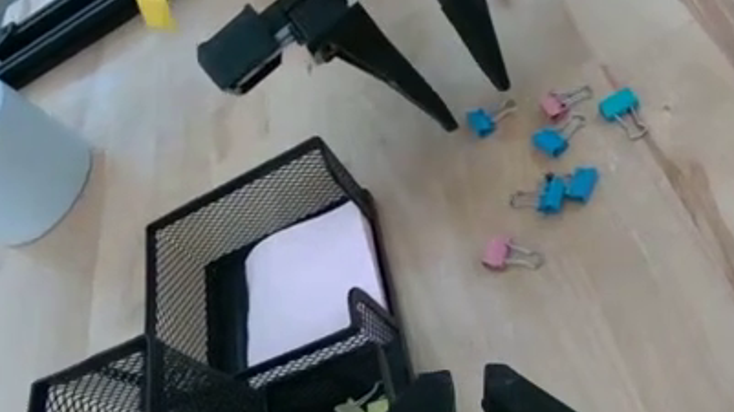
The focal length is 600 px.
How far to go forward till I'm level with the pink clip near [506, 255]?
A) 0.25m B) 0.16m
B
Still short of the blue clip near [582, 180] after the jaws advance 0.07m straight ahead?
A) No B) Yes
B
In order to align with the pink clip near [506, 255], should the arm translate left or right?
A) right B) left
A
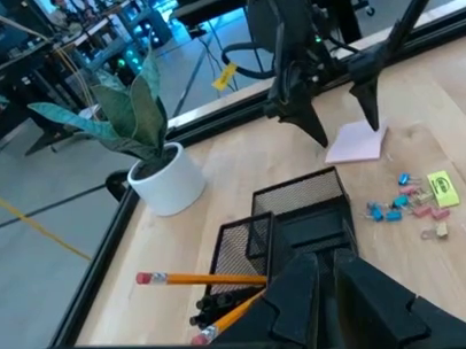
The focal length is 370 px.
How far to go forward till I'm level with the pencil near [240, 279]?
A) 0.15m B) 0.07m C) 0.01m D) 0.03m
A
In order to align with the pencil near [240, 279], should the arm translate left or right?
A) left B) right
A
